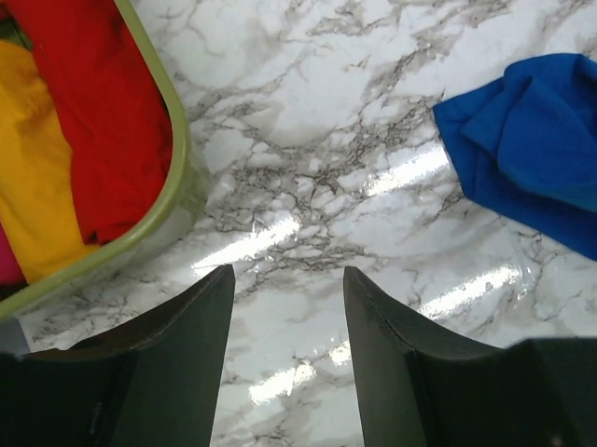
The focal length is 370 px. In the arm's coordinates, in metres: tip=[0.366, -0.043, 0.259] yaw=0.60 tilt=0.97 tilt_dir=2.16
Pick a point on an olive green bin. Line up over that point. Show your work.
Olive green bin: at (169, 205)
Where the gripper would land: (291, 268)
Gap right in the image: about -0.073 m
Gap up in the image: about 0.040 m
Image right, in the arm's axes = (cos(yaw), sin(yaw)) = (cos(0.60), sin(0.60)) = (0.825, 0.565)
Image up, in the arm's axes = (-sin(yaw), cos(yaw)) = (-0.565, 0.825)
Move = gap right * image right + gap up * image up = -0.073 * (0.825, 0.565) + 0.040 * (-0.565, 0.825) = (-0.083, -0.008) m
New position = tip + move = (0.366, -0.043) + (-0.083, -0.008) = (0.283, -0.051) m
Length of the move = sqrt((-0.083)^2 + (-0.008)^2) = 0.083 m
Lined up to begin with (within 0.02 m)? 0.083 >= 0.02, so no
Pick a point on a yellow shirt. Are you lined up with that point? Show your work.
Yellow shirt: at (38, 218)
Where the gripper would land: (291, 268)
Gap right in the image: about -0.203 m
Gap up in the image: about 0.042 m
Image right, in the arm's axes = (cos(yaw), sin(yaw)) = (cos(0.60), sin(0.60)) = (0.825, 0.565)
Image up, in the arm's axes = (-sin(yaw), cos(yaw)) = (-0.565, 0.825)
Move = gap right * image right + gap up * image up = -0.203 * (0.825, 0.565) + 0.042 * (-0.565, 0.825) = (-0.191, -0.080) m
New position = tip + move = (0.366, -0.043) + (-0.191, -0.080) = (0.175, -0.123) m
Length of the move = sqrt((-0.191)^2 + (-0.080)^2) = 0.207 m
Lined up (within 0.02 m)? 0.207 >= 0.02, so no
